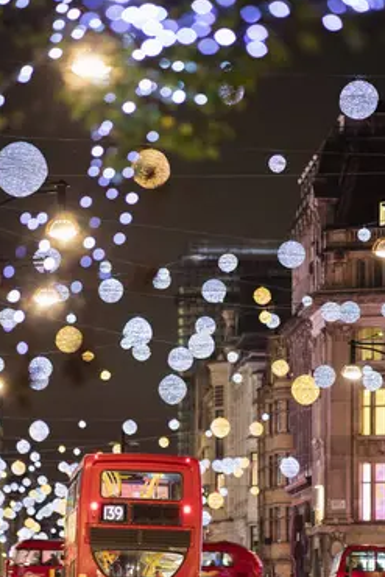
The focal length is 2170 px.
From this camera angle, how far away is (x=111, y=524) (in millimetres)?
40271

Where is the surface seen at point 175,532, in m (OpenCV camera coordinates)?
(-0.32, 4.54, 40.37)

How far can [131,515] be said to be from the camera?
40.2m

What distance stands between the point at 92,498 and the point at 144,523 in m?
1.06

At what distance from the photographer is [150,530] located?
132 ft

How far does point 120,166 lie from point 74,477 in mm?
34386

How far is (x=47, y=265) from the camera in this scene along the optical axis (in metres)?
35.3

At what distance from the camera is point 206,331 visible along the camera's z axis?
65867 millimetres

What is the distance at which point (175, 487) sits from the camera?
4042cm

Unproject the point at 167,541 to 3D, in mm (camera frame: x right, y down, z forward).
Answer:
(-465, 4727, 40457)

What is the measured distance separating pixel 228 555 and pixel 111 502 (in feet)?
126

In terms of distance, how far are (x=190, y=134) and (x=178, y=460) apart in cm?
3013

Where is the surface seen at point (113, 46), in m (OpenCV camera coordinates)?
(-0.38, -1.16, 10.42)

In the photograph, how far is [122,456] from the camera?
4024cm

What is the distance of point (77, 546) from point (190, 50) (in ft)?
103

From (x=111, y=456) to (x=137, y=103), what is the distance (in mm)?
30434

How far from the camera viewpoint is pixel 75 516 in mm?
42015

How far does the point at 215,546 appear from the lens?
258 feet
